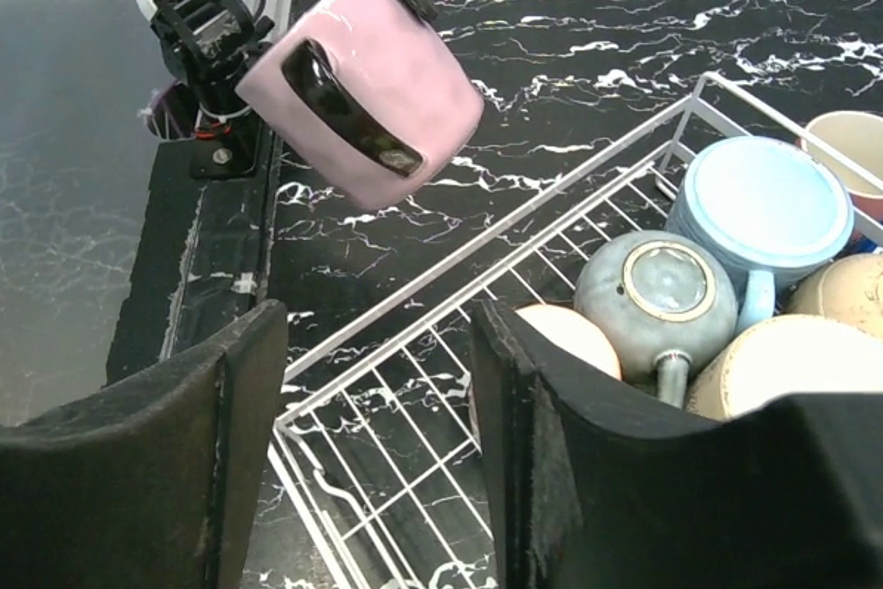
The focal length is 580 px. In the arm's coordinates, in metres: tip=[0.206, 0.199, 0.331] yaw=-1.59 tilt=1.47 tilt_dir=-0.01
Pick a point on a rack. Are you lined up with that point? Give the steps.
Rack: pixel (395, 509)
Spot straight below the gripper: (428, 515)
Error right in the picture: about -0.023 m
Error up in the picture: about 0.005 m
Picture right, in the arm's axes = (cos(yaw), sin(yaw)) = (cos(-1.59), sin(-1.59)) = (-0.019, -1.000)
Picture up, in the arm's axes = (-sin(yaw), cos(yaw)) = (1.000, -0.019)
Move = error right * picture right + error up * picture up = -0.023 * (-0.019, -1.000) + 0.005 * (1.000, -0.019) = (0.005, 0.023) m
Target = tip + move = (0.206, 0.199) + (0.005, 0.023) = (0.211, 0.222) m
Distance to move = sqrt(0.005^2 + 0.023^2) = 0.024 m
Lined up (within 0.02 m)? 0.024 >= 0.02, so no
